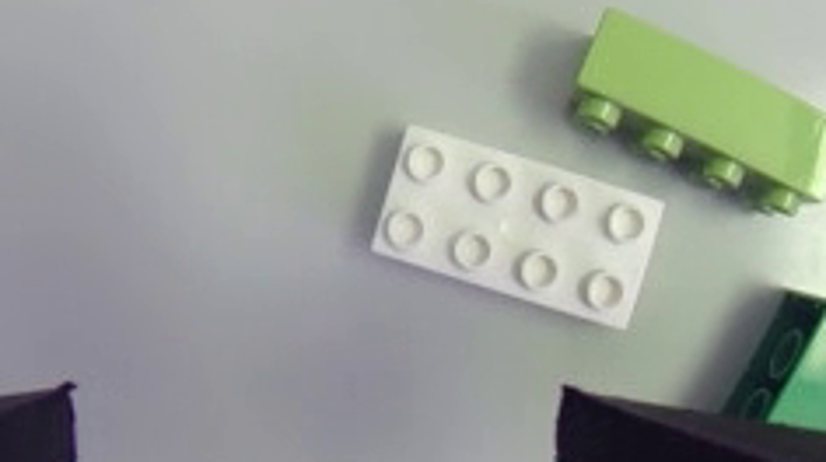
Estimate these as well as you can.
So how long's the white brick seen at [516, 229]? 6.3 cm
Set the gripper width for the white brick seen at [516, 229]: how wide is it? 3.0 cm
